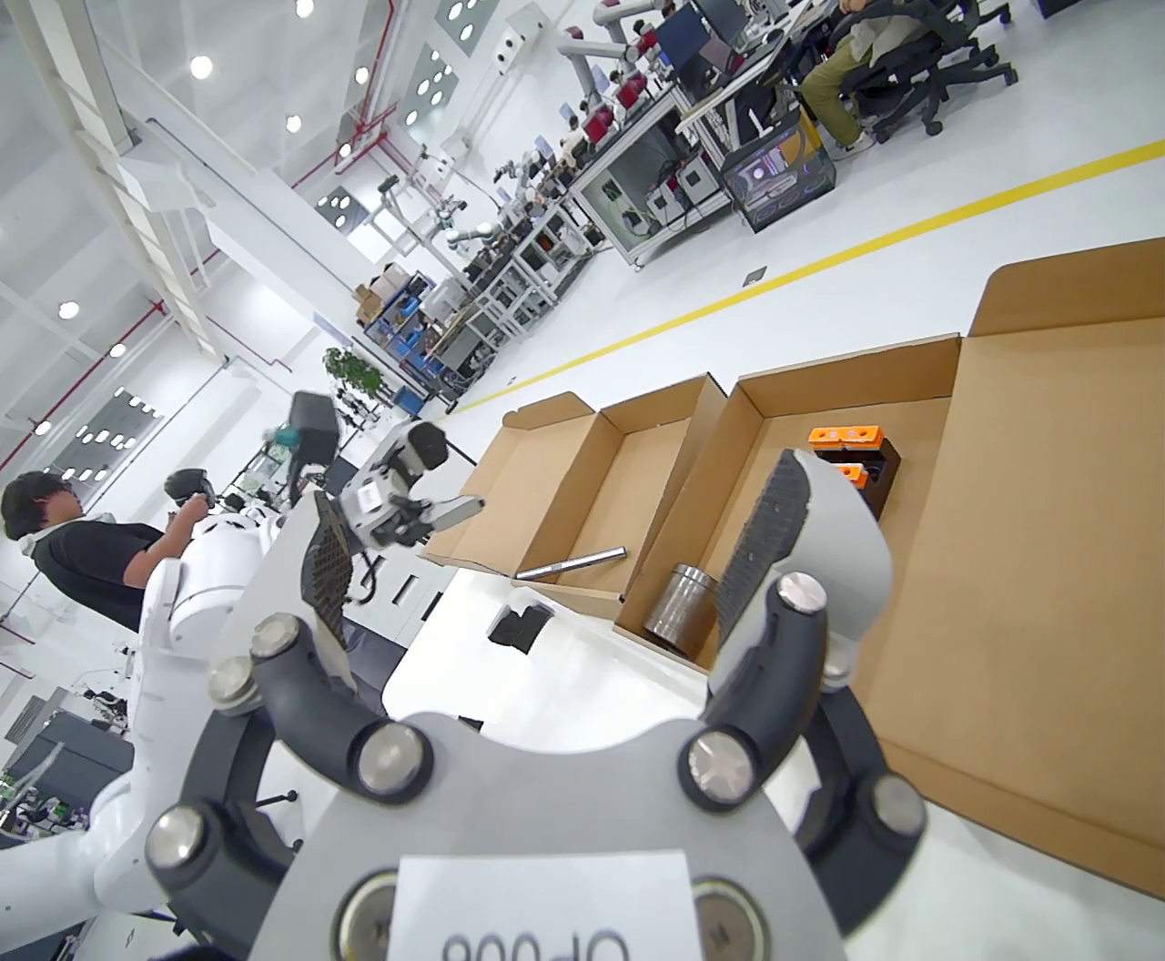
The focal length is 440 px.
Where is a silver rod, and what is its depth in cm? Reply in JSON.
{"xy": [616, 551], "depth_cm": 56.3}
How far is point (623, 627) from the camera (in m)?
0.420
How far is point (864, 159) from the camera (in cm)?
223.9
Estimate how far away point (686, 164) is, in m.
2.957
